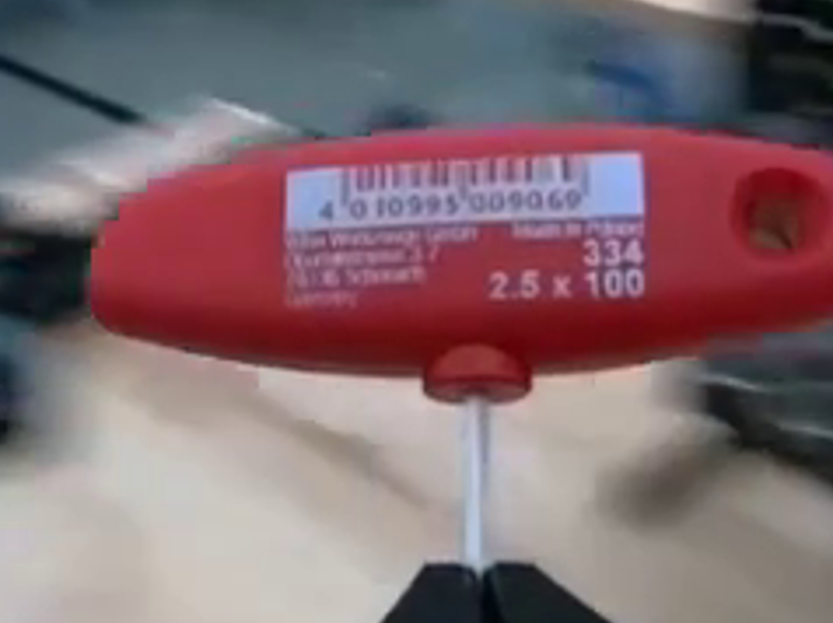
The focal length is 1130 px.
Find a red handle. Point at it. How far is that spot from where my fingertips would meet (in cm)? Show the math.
Where the fingertips would meet: pixel (485, 600), depth ≈ 10.9 cm
Red handle: pixel (467, 260), depth ≈ 10.7 cm
Ahead = object depth − fingertip depth = 10.7 − 10.9 = -0.2 cm
Right of the fingertips ≈ -0.2 cm
Down from the fingertips ≈ -3.2 cm
Distance = √(ahead² + right² + down²) = √((-0.2)² + (-0.2)² + (-3.2)²) = 3.2 cm
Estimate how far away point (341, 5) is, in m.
3.48
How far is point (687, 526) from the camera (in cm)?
48.0
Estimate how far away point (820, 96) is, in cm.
37.9
